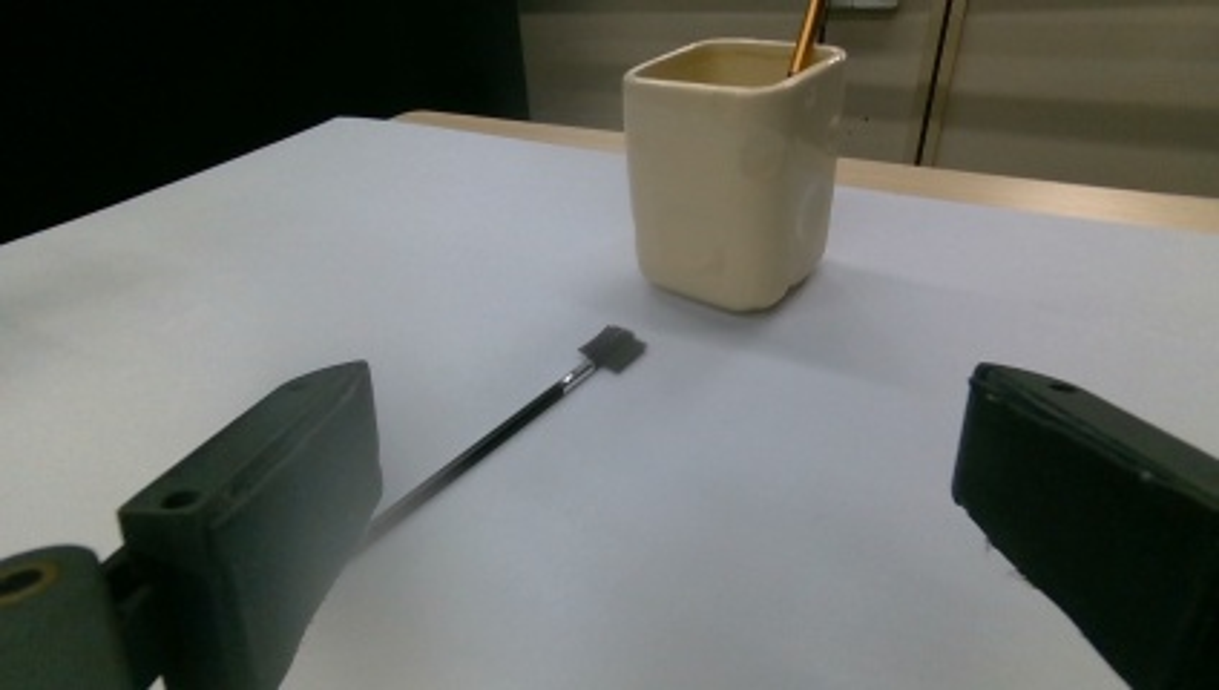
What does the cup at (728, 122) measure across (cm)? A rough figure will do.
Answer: Close to 9 cm.
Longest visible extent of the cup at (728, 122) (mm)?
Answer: It comes to about 137 mm.
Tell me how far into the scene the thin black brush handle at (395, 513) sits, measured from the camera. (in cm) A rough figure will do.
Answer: Roughly 23 cm from the viewpoint.
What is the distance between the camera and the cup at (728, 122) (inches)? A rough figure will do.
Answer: Looks like 10 in.
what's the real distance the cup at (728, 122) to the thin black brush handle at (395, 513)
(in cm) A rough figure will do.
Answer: Close to 20 cm.
